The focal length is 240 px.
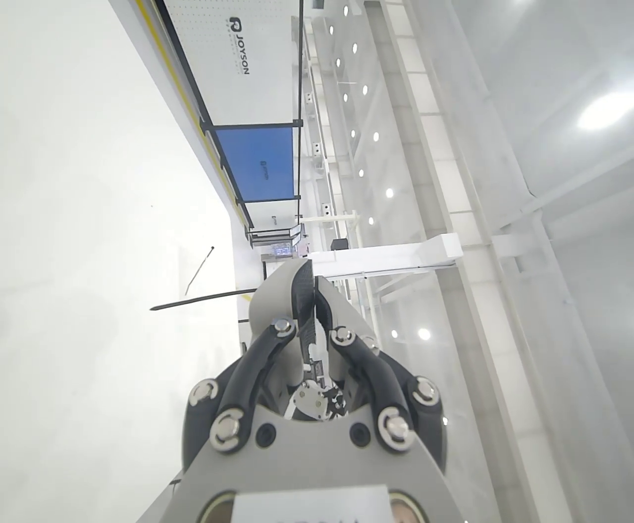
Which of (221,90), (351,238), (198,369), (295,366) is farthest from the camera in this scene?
(351,238)

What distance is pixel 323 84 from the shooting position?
17.931 ft

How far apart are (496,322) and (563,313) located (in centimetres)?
65.4

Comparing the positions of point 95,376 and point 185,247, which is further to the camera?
point 185,247

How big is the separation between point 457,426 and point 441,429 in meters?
4.608

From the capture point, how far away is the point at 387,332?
197.28 inches

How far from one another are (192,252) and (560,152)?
3319 millimetres

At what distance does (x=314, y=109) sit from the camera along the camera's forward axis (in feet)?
17.614

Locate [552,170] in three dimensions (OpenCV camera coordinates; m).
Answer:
(2.419, -1.092, 2.197)

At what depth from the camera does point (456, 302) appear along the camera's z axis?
349.1 cm

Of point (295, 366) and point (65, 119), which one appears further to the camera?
point (65, 119)

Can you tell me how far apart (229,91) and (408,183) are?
312.2cm

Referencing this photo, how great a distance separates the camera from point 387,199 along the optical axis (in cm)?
443.4

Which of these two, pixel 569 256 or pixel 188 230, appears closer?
pixel 188 230

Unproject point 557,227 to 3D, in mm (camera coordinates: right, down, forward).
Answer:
(2618, -546, 2342)

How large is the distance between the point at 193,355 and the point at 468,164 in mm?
4008

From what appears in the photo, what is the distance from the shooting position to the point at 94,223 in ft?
0.696

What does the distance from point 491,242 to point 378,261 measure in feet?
4.970

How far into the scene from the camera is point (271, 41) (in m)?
1.530

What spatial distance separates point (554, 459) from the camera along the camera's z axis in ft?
7.978

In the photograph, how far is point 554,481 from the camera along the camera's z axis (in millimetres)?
2430

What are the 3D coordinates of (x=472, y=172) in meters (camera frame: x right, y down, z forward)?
(2.200, -1.463, 3.081)

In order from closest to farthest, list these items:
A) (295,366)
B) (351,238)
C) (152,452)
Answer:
(295,366) → (152,452) → (351,238)
